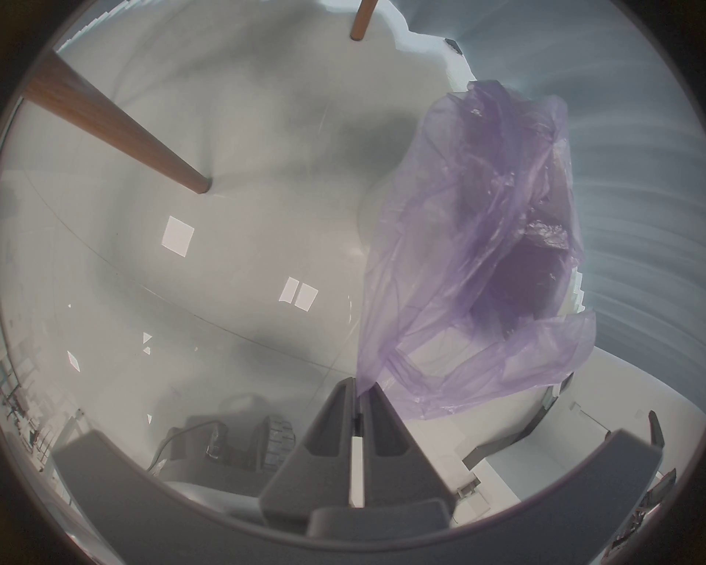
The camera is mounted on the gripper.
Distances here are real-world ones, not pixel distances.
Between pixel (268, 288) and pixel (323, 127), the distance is 29.6 centimetres.
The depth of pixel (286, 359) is 36.6 centimetres.
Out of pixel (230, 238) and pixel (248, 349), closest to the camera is pixel (230, 238).
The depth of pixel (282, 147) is 25.7 centimetres.
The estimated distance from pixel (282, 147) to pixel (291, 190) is 7.7 centimetres.
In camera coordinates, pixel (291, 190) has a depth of 28.1 centimetres.
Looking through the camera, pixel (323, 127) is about 26.4 centimetres away.
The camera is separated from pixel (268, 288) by 31.6 centimetres.
